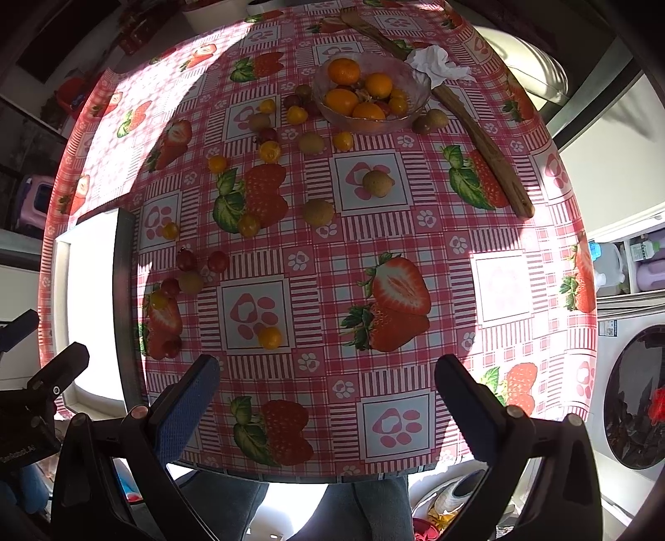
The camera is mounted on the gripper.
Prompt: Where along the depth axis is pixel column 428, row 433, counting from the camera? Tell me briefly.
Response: Pixel column 428, row 433 sits 206 millimeters from the camera.

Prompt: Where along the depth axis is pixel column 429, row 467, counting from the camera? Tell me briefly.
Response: Pixel column 429, row 467 sits 198 millimeters from the camera.

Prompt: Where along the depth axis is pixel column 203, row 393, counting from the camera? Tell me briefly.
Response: Pixel column 203, row 393 sits 87 millimeters from the camera.

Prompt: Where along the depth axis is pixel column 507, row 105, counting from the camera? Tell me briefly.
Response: Pixel column 507, row 105 sits 218 millimeters from the camera.

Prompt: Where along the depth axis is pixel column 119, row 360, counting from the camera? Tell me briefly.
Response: Pixel column 119, row 360 sits 212 millimeters from the camera.

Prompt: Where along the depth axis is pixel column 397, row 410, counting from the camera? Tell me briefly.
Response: Pixel column 397, row 410 sits 213 millimeters from the camera.

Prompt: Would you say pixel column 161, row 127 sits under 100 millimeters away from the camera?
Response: no

